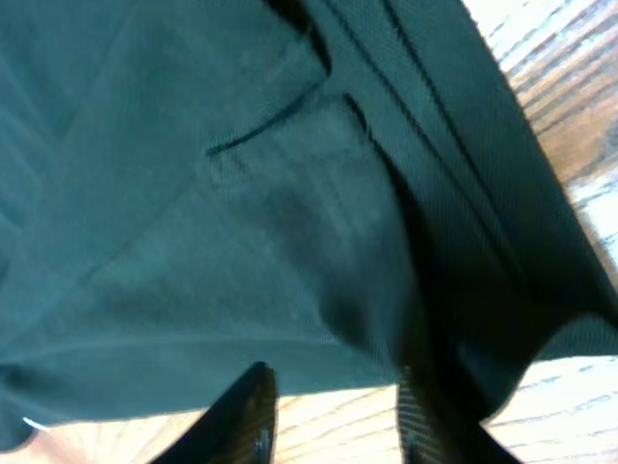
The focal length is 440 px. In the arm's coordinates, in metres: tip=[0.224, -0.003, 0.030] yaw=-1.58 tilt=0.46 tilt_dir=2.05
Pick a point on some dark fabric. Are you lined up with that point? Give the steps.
Dark fabric: at (233, 182)
Going straight down, the gripper lands at: (380, 295)
Error right in the picture ≈ -0.046 m
Error up in the picture ≈ 0.021 m
Picture right, in the arm's axes = (cos(yaw), sin(yaw)) = (cos(-1.58), sin(-1.58)) = (-0.009, -1.000)
Picture up, in the arm's axes = (-sin(yaw), cos(yaw)) = (1.000, -0.009)
Move = error right × picture right + error up × picture up = -0.046 × (-0.009, -1.000) + 0.021 × (1.000, -0.009) = (0.021, 0.046) m
Target = tip + move = (0.224, -0.003) + (0.021, 0.046) = (0.245, 0.043) m
Length of the move = √(0.021² + 0.046²) = 0.051 m
Lined up (within 0.02 m)? 0.051 ≥ 0.02, so no
